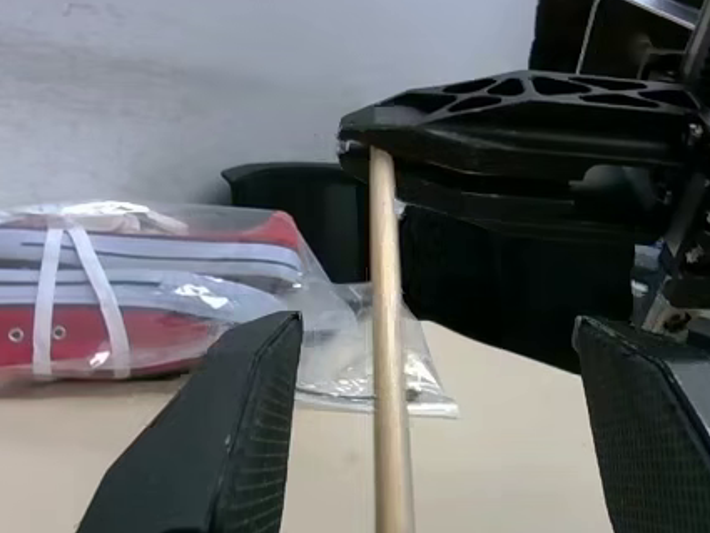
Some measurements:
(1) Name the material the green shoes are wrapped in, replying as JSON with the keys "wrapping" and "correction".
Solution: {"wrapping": "clear plastic", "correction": "The shoes are red with pale soles, not green."}
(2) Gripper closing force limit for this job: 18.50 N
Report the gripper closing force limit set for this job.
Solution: 18.50 N
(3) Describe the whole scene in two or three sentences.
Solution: Two dark gripper fingers reach in from the bottom of the view, with a thin wooden stick between them. Another black gripper-like mechanism extends from the right and meets the far end of the stick. Behind them, red shoes in a clear plastic bag rest on a pale tabletop in front of a light grey wall.
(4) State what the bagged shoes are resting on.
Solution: A pale tabletop
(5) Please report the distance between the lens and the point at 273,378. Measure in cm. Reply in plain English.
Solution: The estimated depth of the point at 273,378 from the camera is 8.1 cm.
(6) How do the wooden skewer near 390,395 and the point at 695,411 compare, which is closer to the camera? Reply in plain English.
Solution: Between the wooden skewer near 390,395 and the point at 695,411, the one that comes first in depth is the point at 695,411.
